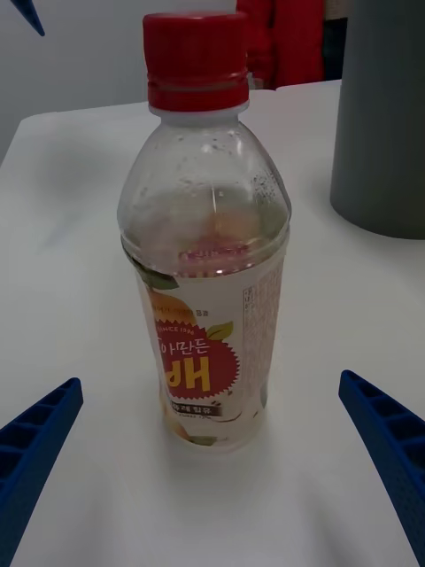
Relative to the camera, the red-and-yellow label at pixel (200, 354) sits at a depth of 150 mm.
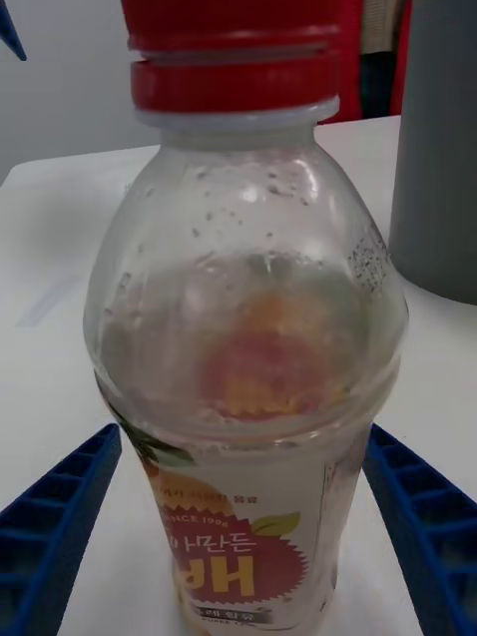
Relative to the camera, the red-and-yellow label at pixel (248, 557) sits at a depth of 95 mm.
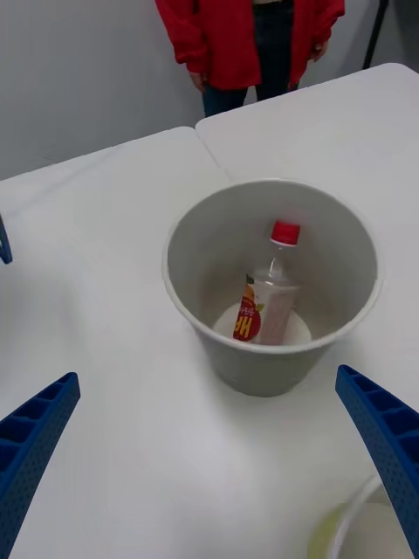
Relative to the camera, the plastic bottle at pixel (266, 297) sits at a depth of 382 mm.
